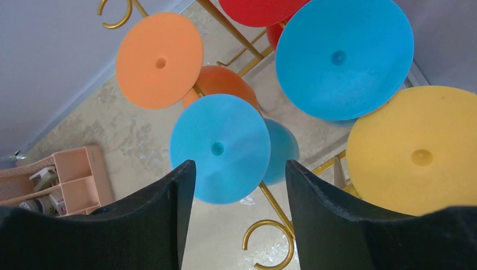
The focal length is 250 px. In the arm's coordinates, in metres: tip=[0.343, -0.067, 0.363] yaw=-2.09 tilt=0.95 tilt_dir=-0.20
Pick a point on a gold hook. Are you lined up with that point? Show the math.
Gold hook: at (264, 222)
Where the gripper would land, going straight down: (246, 162)
Error right in the picture ≈ 0.009 m
Error up in the picture ≈ -0.040 m
Picture right, in the arm's axes = (cos(yaw), sin(yaw)) = (cos(-2.09), sin(-2.09)) = (-0.496, -0.868)
Picture up, in the arm's axes = (-sin(yaw), cos(yaw)) = (0.868, -0.496)
Move = error right × picture right + error up × picture up = 0.009 × (-0.496, -0.868) + (-0.040) × (0.868, -0.496) = (-0.039, 0.012) m
New position = tip + move = (0.343, -0.067) + (-0.039, 0.012) = (0.304, -0.055) m
Length of the move = √((-0.039)² + 0.012²) = 0.041 m
Lined up (within 0.02 m)? 0.041 ≥ 0.02, so no
